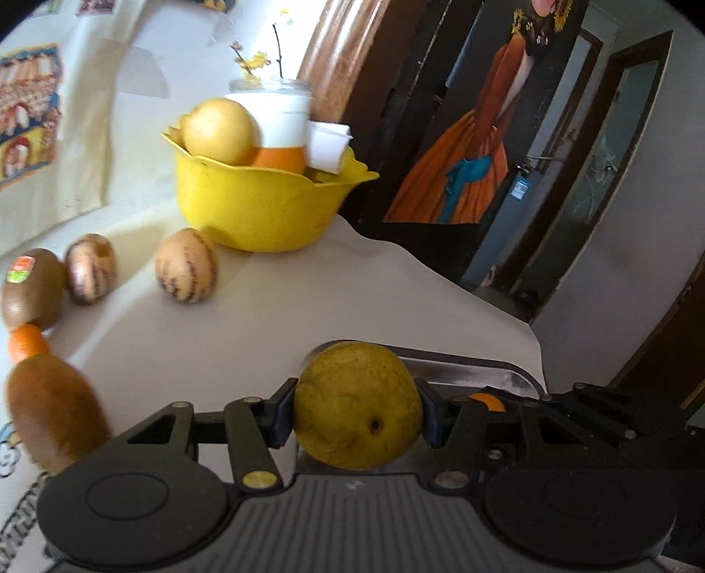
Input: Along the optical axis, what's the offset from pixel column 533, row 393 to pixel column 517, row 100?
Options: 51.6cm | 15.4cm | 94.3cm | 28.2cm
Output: 51.6cm
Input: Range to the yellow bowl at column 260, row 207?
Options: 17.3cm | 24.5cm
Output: 24.5cm
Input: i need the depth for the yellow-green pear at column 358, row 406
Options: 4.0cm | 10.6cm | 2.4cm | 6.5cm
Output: 10.6cm
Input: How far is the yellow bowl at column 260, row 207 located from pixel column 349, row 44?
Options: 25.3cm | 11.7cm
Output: 25.3cm
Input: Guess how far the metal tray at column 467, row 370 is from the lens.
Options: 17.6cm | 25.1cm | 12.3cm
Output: 25.1cm
